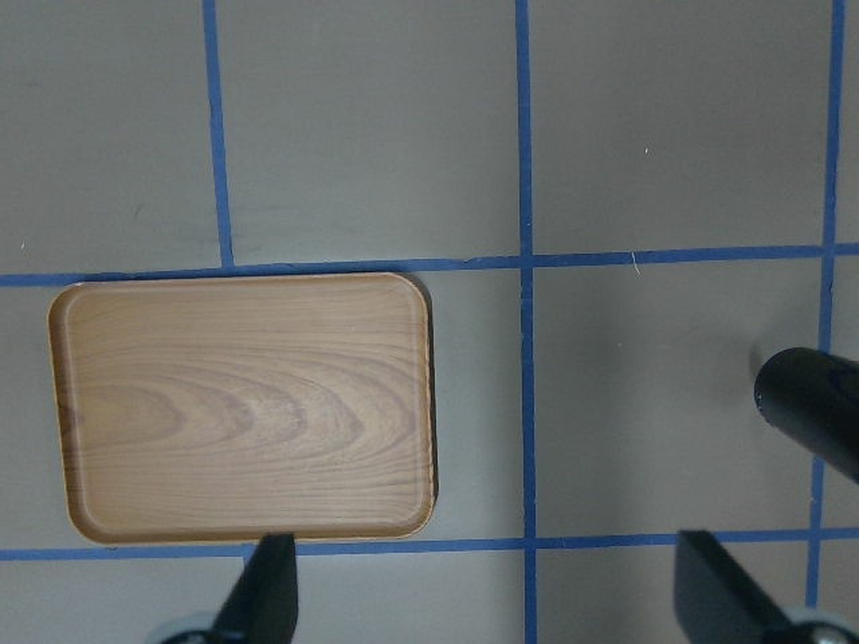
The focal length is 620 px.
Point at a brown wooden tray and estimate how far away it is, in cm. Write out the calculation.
Pixel: (236, 408)
Edge pixels: (59, 415), (430, 404)
Span in pixels = √((430 − 59)² + (415 − 404)²) = 371 px
True span ≈ 30.9 cm
Distance = focal length × true span / span in pixels = 620 × 30.9 / 371 = 51.6 cm
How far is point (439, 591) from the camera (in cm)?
53.8
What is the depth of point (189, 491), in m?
0.528
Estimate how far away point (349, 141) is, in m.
0.493
